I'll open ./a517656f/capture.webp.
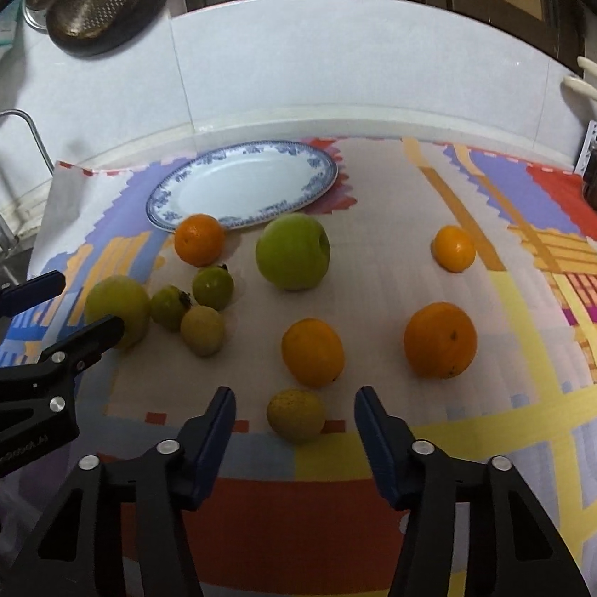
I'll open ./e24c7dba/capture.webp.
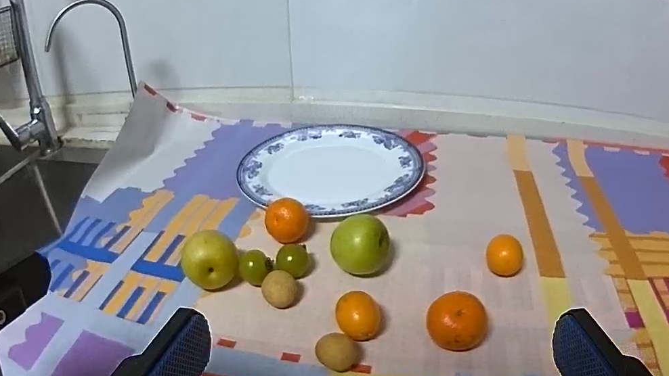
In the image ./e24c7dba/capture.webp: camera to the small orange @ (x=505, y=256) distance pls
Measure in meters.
0.329 m.
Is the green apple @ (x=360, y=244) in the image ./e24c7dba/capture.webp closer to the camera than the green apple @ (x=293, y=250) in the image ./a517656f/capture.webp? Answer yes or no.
No.
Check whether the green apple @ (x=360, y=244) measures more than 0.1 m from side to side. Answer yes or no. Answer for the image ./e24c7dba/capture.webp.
No.
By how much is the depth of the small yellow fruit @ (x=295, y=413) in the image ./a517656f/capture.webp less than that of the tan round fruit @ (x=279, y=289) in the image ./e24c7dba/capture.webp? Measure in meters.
0.178 m.
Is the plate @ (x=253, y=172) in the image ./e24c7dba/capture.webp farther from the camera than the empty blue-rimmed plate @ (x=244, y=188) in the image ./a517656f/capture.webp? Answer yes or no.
Yes.
